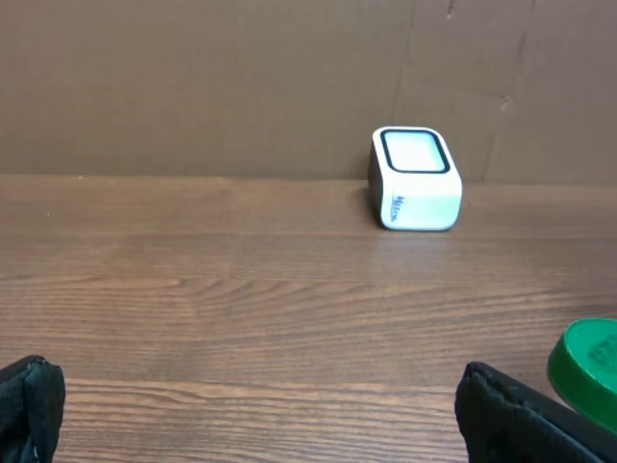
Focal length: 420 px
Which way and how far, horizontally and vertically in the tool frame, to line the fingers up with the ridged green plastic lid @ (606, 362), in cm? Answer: Right by 18.2 cm / down by 8.1 cm.
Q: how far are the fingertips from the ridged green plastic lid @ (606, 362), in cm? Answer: 21.9 cm.
